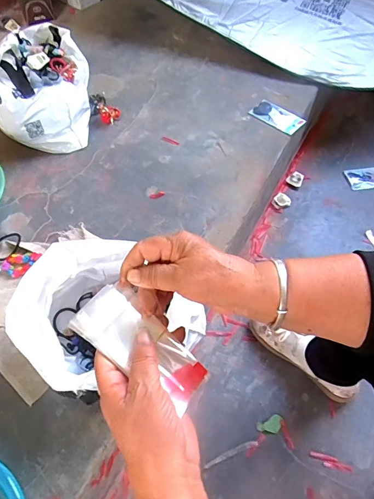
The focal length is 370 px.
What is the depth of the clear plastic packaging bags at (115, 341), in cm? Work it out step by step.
Endpoints: (89, 299), (197, 389)
Real span ≈ 12.7 cm
Span in the image = √((197 - 89)² + (389 - 299)²) = 141 px
Depth = focal length × real span / span in the image = 370 × 12.7 / 141 = 33.3 cm
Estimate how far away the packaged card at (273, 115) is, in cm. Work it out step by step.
Endpoints: (254, 106), (299, 129)
Real span ≈ 13.4 cm
Span in the image = √((299 - 254)² + (129 - 106)²) = 51 px
Depth = focal length × real span / span in the image = 370 × 13.4 / 51 = 97.2 cm
